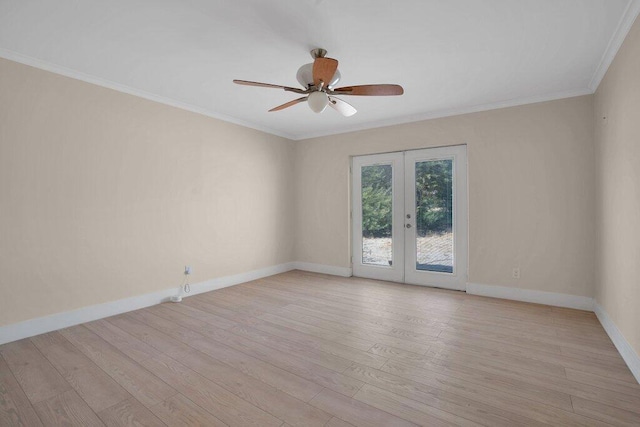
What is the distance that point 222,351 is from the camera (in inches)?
99.2

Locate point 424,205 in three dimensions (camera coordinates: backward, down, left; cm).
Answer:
(-452, -12, -156)

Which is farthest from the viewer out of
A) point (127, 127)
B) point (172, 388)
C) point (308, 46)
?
point (127, 127)

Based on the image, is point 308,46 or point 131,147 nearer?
point 308,46

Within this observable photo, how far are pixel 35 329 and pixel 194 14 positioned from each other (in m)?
3.09

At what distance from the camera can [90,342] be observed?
267cm

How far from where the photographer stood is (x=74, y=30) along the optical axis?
234 cm

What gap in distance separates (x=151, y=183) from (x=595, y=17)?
441 centimetres

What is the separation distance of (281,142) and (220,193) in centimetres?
165

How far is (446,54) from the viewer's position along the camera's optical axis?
2695 millimetres

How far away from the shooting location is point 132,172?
3.52 metres

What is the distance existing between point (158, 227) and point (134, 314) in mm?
1030

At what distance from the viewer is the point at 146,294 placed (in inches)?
143

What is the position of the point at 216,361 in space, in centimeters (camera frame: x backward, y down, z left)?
(-236, 115, 80)

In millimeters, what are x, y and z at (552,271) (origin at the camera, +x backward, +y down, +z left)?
(-3639, 696, -2788)

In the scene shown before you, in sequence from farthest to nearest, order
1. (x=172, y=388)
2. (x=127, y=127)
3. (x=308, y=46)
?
(x=127, y=127), (x=308, y=46), (x=172, y=388)

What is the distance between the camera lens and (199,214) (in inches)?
167

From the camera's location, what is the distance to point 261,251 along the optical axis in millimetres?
5191

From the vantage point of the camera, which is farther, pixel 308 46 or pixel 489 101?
pixel 489 101

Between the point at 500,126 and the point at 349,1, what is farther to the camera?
the point at 500,126

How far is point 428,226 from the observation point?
4488mm

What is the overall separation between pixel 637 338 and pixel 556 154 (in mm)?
2235

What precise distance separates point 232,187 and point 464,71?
3415mm
